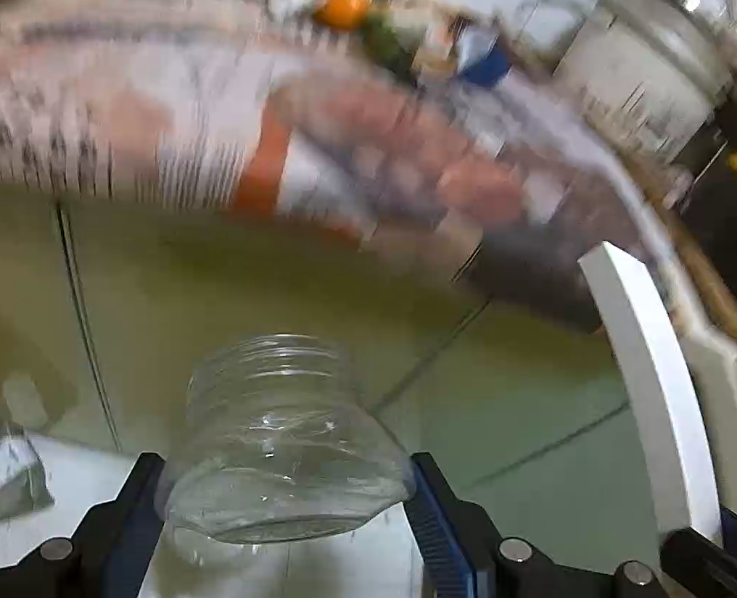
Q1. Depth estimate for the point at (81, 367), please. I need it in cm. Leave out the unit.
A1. 42.6

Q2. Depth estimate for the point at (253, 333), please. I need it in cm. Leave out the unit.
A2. 37.2

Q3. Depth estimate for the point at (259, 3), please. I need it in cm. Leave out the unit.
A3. 40.4

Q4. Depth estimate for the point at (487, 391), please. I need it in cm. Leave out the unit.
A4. 46.8

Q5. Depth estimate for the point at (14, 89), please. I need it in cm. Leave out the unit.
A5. 19.6

